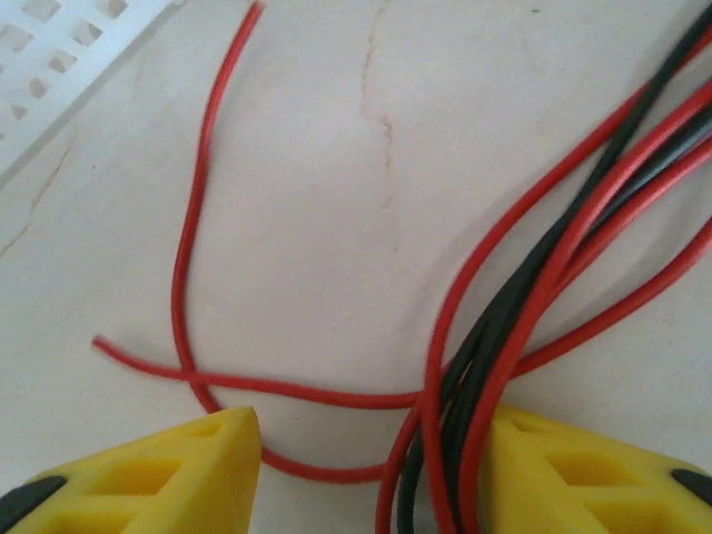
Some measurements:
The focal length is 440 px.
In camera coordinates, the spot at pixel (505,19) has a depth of 10.3 cm.
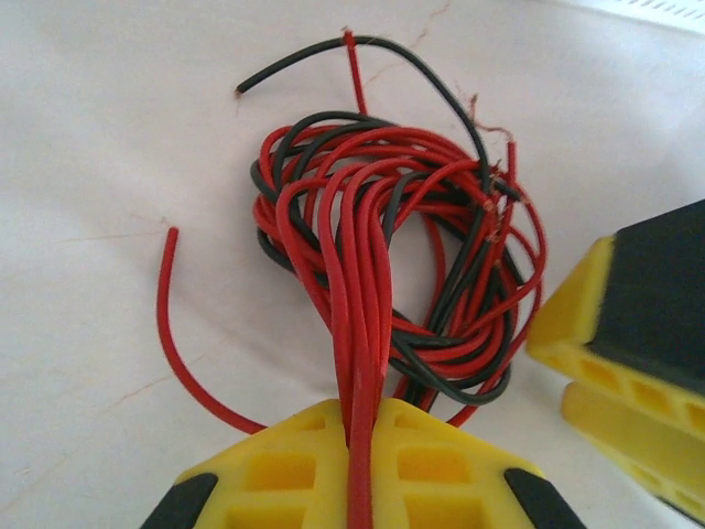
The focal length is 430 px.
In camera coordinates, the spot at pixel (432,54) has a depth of 20.7 cm.
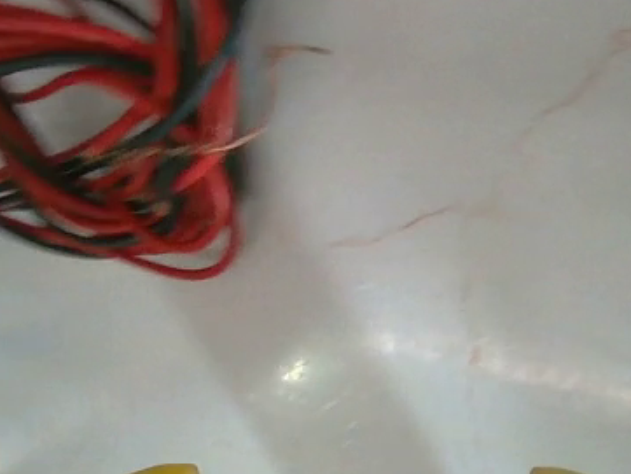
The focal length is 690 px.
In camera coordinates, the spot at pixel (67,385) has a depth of 26.7 cm.
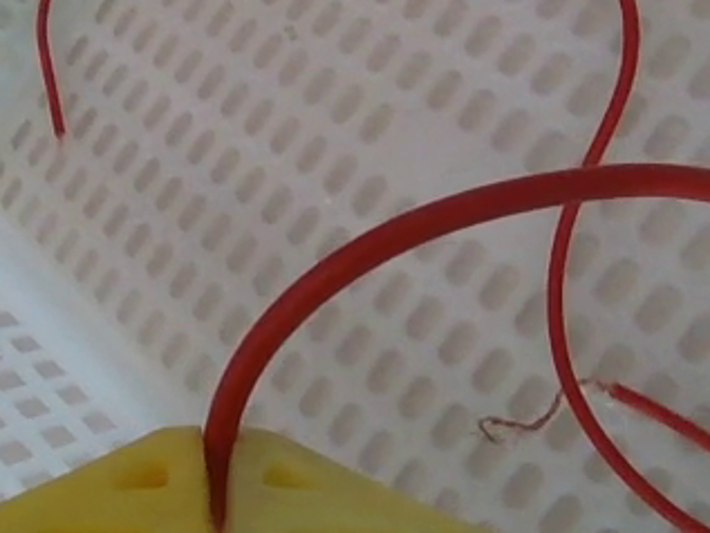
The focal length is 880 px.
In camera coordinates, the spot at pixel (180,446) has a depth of 8.7 cm.
